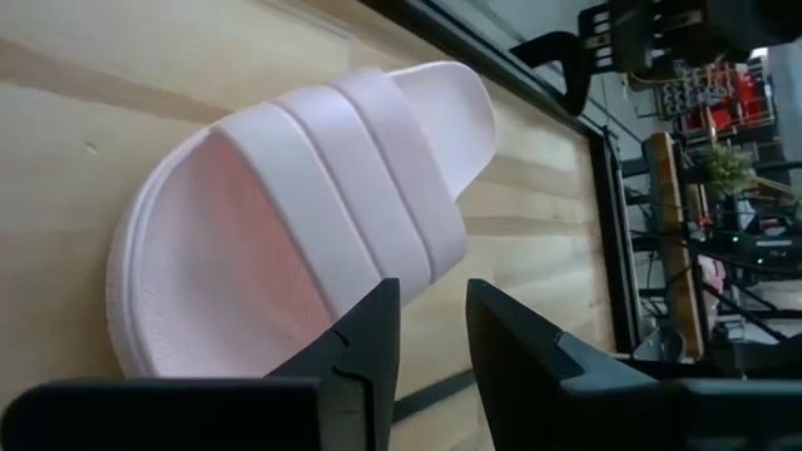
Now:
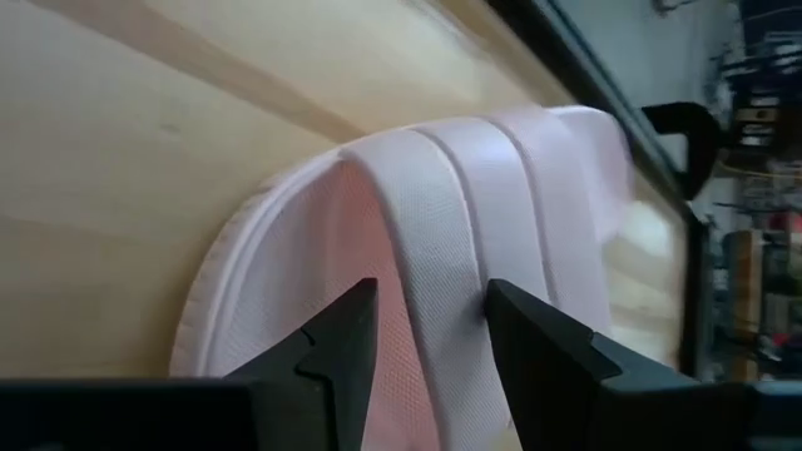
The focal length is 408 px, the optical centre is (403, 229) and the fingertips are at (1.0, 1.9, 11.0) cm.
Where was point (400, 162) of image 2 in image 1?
[260, 131]
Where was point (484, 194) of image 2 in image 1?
[334, 150]
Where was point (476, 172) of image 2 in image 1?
[324, 133]
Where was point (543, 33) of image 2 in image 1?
[399, 8]
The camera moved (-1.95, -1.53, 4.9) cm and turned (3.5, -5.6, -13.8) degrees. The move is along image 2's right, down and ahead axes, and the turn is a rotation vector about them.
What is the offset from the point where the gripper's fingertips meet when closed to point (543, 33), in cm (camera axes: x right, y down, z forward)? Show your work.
In image 1: (399, 8)
Lens distortion: small
With the camera's turn undone = (399, 8) rotated by (-3.5, 5.6, 13.8) degrees = (487, 47)
Disparity in x = 487 - 543 = -56 px
Pixels from centre = 487 - 403 = 84 px
Depth = (focal length · move right - pixels from centre · move ahead) / disparity = (408 · (-1.95) - 84 · 4.9) / (-56) = (-795.6 - 411.6) / (-56) = -1207.2 / (-56) = 21.6 cm
Right of the camera ≈ 7.5 cm
Down from the camera ≈ -10.5 cm
From the fingertips = (right, down, depth) - fingertips = (7.5, -10.5, 21.6) - (1.0, 1.9, 11.0) = (6.5, -12.4, 10.6) cm
Between the fingers? no
